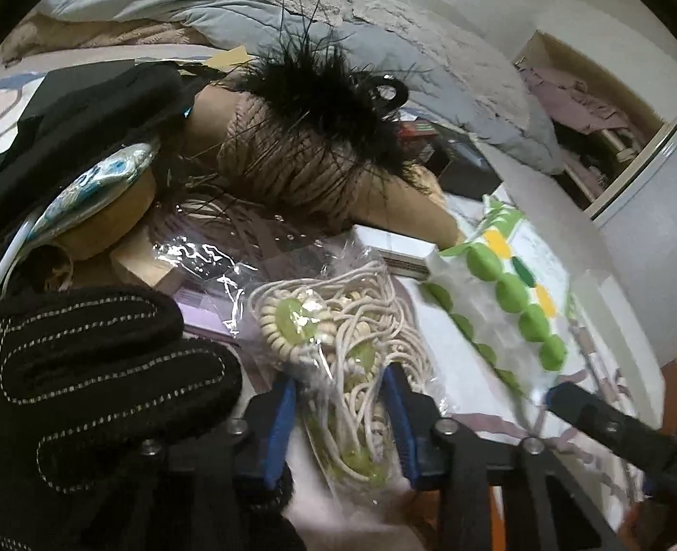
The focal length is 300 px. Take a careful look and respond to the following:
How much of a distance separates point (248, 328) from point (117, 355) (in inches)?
2.16

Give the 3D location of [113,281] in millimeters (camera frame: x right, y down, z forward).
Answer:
(-105, 1, 108)

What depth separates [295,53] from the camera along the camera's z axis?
12.7 cm

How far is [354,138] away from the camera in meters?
0.158

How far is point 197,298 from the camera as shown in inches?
5.06

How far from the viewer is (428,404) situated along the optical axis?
0.288ft

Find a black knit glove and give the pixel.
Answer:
(78, 390)

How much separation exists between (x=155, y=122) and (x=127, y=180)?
28mm

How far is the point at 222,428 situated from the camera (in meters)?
0.071

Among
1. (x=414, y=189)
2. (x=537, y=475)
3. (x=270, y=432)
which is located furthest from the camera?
(x=414, y=189)

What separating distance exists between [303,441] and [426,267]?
13.6cm

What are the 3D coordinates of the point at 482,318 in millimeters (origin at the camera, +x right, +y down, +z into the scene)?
(95, 27, 175)

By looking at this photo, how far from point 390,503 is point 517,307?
134 mm

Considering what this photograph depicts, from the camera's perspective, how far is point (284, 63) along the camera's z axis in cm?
13.0

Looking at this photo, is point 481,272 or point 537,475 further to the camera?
point 481,272

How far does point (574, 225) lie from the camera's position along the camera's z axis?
630mm

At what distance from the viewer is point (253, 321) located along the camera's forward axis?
11.3 cm

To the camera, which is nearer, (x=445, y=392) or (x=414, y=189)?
(x=445, y=392)
